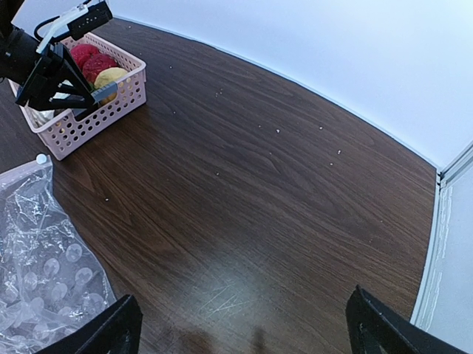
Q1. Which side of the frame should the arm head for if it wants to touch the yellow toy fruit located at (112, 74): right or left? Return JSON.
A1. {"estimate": "left"}

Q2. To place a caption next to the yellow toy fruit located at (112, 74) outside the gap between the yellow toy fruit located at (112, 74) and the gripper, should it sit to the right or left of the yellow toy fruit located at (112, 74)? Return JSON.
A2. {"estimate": "left"}

